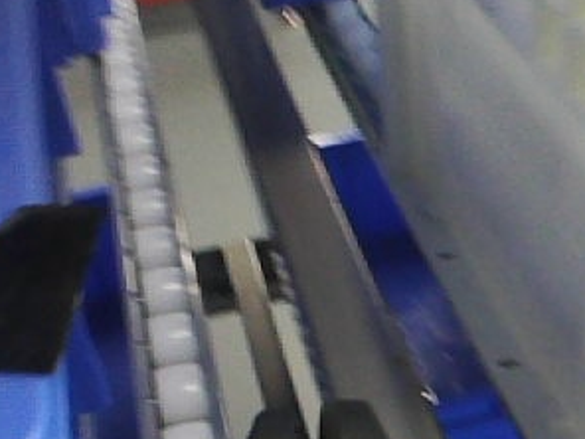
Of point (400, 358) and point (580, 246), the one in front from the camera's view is point (580, 246).
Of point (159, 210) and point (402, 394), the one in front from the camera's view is point (402, 394).
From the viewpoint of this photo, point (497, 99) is 361 millimetres away.
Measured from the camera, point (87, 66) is 675 millimetres away.
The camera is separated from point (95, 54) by 669 millimetres.
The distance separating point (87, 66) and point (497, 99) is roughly 386 millimetres.
